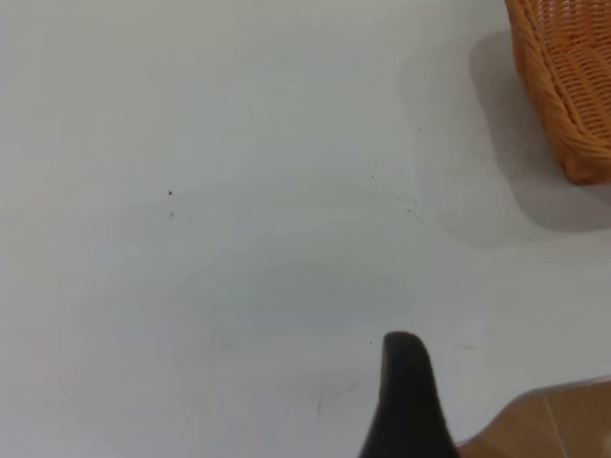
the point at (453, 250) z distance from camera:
45.8 centimetres
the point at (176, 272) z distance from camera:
46.7 centimetres
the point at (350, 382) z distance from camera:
41.8 centimetres
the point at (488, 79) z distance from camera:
53.2 centimetres
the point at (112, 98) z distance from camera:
55.2 centimetres
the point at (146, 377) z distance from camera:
43.1 centimetres
